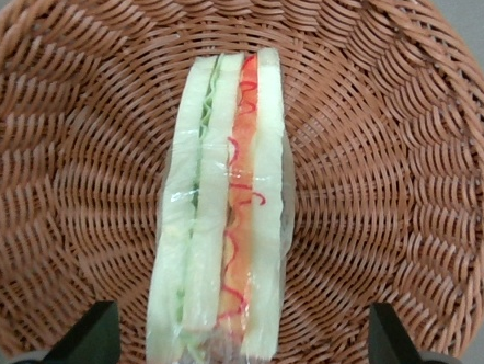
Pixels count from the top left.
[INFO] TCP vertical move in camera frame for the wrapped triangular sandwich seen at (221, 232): up
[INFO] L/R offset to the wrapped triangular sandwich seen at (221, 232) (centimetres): left: 1.0
